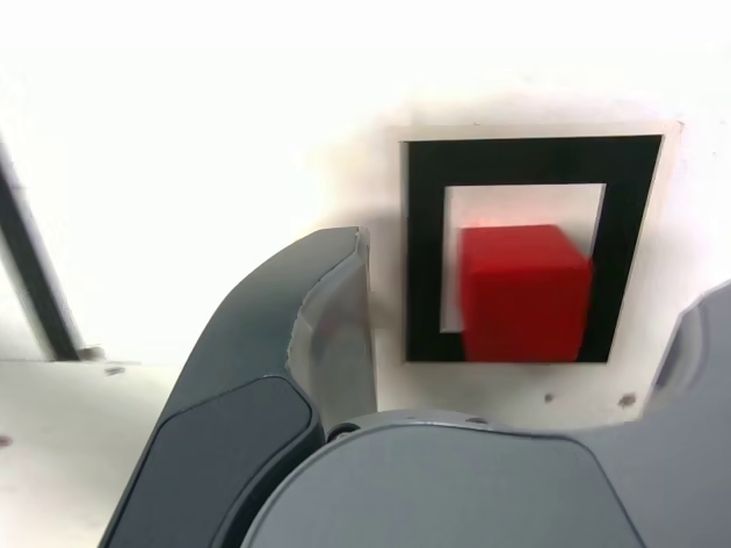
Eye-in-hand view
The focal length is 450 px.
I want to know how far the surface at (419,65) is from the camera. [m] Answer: approx. 0.164 meters
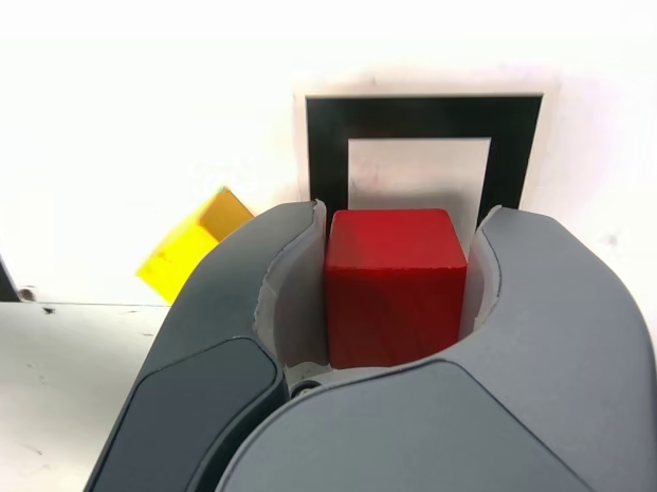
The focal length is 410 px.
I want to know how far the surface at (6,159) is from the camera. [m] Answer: approx. 0.192 meters
